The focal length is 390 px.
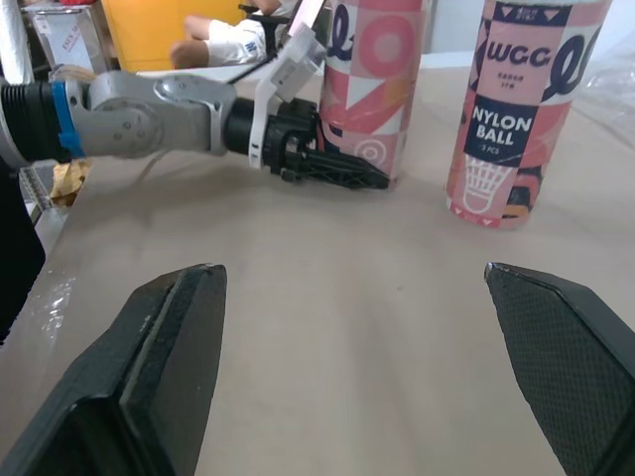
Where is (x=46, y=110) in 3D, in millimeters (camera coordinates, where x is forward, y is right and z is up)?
(282, -198, 95)

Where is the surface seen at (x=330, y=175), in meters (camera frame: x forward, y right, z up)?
(0.312, 0.011, 0.052)

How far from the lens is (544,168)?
25.7 cm

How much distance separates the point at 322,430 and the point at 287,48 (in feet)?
0.779

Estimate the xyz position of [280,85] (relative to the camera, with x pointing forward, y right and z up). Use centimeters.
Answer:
(28.3, -2.7, 11.2)

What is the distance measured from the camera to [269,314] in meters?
0.220

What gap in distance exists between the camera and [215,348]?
0.290 ft

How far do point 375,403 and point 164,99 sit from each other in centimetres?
26.3

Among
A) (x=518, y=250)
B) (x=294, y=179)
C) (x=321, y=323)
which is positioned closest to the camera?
(x=321, y=323)

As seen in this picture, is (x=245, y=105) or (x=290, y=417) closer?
(x=290, y=417)

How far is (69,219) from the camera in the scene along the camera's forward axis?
0.300 metres

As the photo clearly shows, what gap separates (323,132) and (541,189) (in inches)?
7.36

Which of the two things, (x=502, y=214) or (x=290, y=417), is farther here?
(x=502, y=214)

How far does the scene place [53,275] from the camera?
0.819 ft

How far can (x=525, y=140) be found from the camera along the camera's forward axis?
0.239m

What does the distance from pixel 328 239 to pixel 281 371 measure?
111mm

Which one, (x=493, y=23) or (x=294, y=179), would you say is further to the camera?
(x=294, y=179)

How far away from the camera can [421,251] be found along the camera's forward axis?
0.867 feet

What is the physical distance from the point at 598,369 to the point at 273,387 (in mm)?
146

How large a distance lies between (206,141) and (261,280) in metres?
0.146

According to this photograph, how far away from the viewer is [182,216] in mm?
301

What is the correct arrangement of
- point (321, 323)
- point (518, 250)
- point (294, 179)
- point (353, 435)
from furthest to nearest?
1. point (294, 179)
2. point (518, 250)
3. point (321, 323)
4. point (353, 435)

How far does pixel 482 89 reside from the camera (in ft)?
0.786
